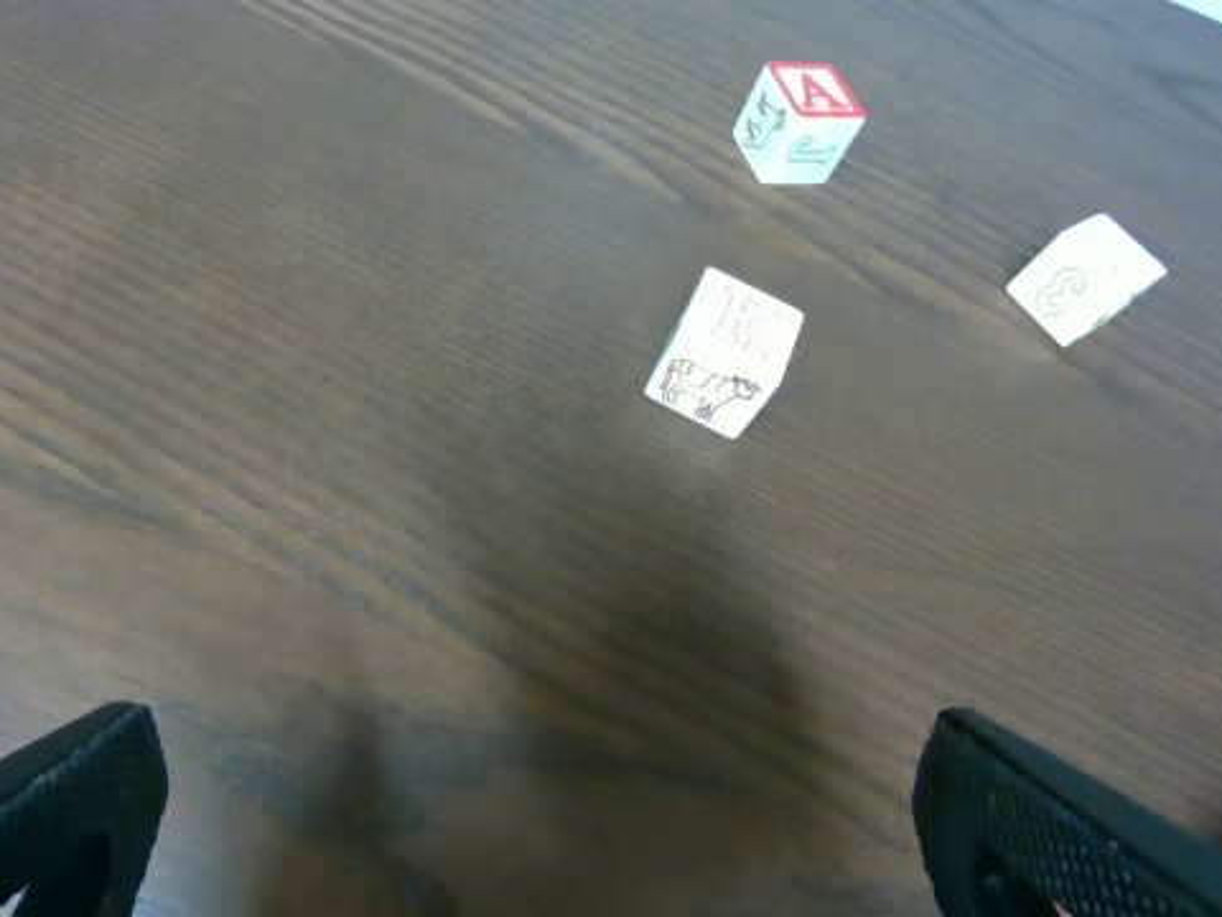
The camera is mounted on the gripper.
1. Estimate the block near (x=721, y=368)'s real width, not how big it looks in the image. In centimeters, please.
I'd put it at 3.1 centimeters.
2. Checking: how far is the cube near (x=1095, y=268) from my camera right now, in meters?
The cube near (x=1095, y=268) sits about 0.279 meters away.
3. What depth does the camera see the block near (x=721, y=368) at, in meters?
About 0.219 meters from the camera.
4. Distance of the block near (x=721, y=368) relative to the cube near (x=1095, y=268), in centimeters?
Around 15.9 centimeters.
